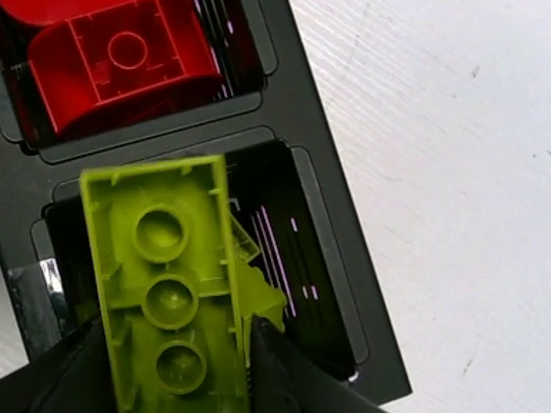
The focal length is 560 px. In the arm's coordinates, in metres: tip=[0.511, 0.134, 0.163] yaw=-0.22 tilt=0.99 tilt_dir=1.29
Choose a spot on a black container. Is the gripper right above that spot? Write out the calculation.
Black container: at (264, 122)
Spot straight below the gripper: (179, 329)
Offset right in the picture ~ 0.026 m
Offset up in the picture ~ 0.062 m
Picture right, in the arm's axes = (cos(yaw), sin(yaw)) = (cos(-0.22), sin(-0.22)) = (0.976, -0.218)
Picture up, in the arm's axes = (-sin(yaw), cos(yaw)) = (0.218, 0.976)
Move = offset right * picture right + offset up * picture up = 0.026 * (0.976, -0.218) + 0.062 * (0.218, 0.976) = (0.039, 0.055) m
Target = tip + move = (0.511, 0.134) + (0.039, 0.055) = (0.550, 0.189) m
Length of the move = sqrt(0.039**2 + 0.055**2) = 0.067 m
Lined up (within 0.02 m)? 0.067 >= 0.02, so no
